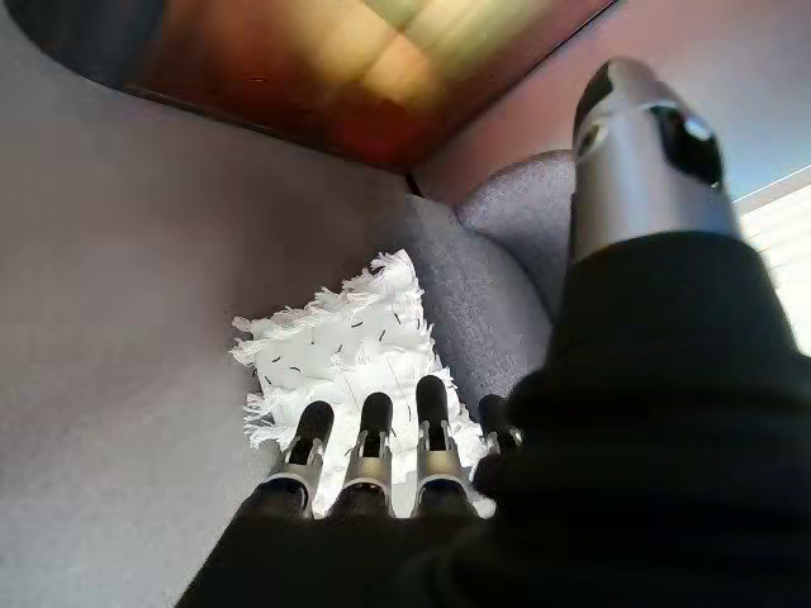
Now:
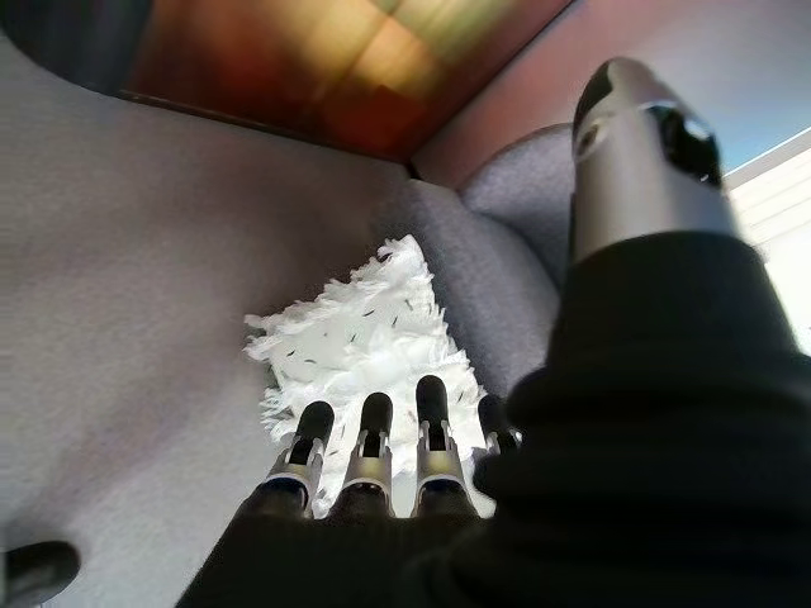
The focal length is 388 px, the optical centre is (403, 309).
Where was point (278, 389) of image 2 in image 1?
[260, 394]
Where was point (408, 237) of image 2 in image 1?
[401, 251]
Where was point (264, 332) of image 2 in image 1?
[251, 336]
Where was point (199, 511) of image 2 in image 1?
[170, 514]
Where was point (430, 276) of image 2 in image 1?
[420, 292]
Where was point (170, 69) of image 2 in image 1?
[177, 67]
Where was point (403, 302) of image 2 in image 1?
[392, 315]
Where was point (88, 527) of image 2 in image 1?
[55, 524]
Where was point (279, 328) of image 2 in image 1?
[266, 333]
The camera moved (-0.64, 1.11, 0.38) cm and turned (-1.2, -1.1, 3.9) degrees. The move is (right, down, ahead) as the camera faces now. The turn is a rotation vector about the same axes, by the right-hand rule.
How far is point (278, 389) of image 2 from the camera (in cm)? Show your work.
In image 1: (260, 394)
Lens distortion: small
Without the rotation = (260, 394) rotated by (1.2, 1.1, -3.9) degrees = (275, 394)
Disparity in y = 394 - 389 = 5 px, too small to triangulate
Estimated depth ≈ 76.8 cm
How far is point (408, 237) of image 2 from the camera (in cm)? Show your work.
In image 1: (401, 251)
Lens distortion: small
Without the rotation = (401, 251) rotated by (1.2, 1.1, -3.9) degrees = (404, 243)
Disparity in y = 243 - 237 = 6 px, too small to triangulate
Estimated depth ≈ 72.5 cm
